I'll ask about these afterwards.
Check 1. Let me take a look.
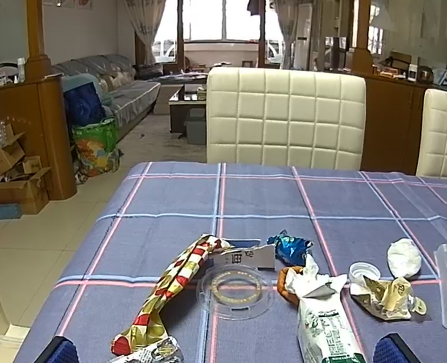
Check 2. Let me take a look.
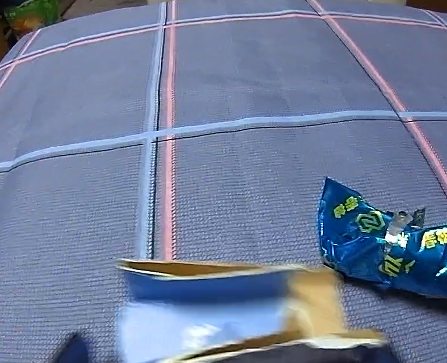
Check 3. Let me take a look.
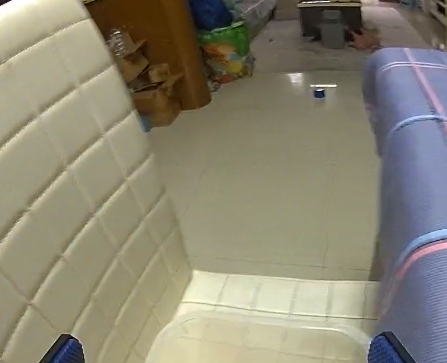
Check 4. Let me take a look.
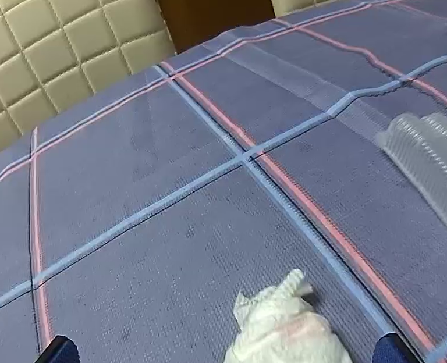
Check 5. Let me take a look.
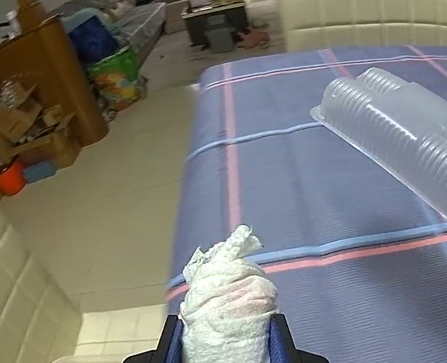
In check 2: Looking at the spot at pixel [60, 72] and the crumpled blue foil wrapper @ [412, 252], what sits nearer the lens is the crumpled blue foil wrapper @ [412, 252].
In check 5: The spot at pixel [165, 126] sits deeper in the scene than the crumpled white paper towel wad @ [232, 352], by 2100 mm.
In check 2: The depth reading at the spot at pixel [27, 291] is 139 mm.
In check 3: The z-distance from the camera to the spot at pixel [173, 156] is 1892 mm.
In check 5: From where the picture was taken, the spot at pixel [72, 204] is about 1784 mm away.
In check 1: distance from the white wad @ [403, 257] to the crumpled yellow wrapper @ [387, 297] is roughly 91 mm
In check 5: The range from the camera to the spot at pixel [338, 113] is 167 mm.
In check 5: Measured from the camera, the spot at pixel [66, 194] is 1880 mm away.
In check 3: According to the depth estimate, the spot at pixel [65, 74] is 342 mm from the camera.
